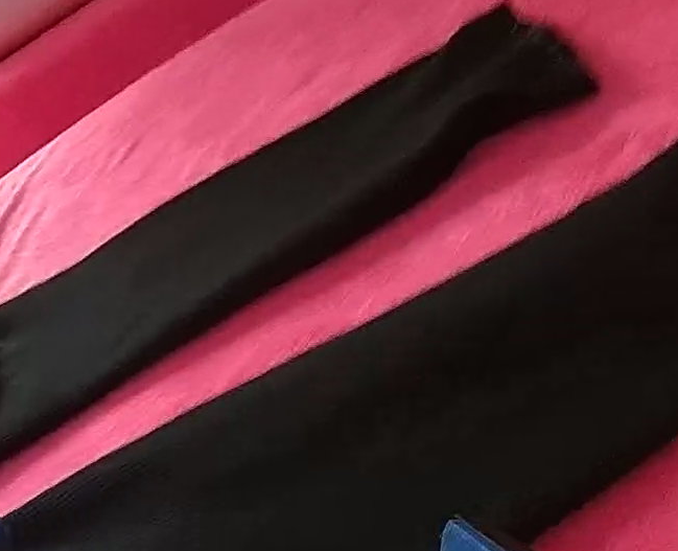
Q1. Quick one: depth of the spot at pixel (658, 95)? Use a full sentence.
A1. From the viewpoint of this photo, the spot at pixel (658, 95) is 314 mm away.

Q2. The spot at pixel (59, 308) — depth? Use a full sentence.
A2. Seen from the camera, the spot at pixel (59, 308) lies at a depth of 395 mm.

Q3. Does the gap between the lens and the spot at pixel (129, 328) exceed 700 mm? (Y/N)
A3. N

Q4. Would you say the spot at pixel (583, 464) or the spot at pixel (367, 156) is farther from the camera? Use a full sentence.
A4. Of the spot at pixel (583, 464) and the spot at pixel (367, 156), the camera is farther from the spot at pixel (367, 156).

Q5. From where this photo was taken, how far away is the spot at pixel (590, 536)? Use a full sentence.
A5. The spot at pixel (590, 536) is at a depth of 199 mm.

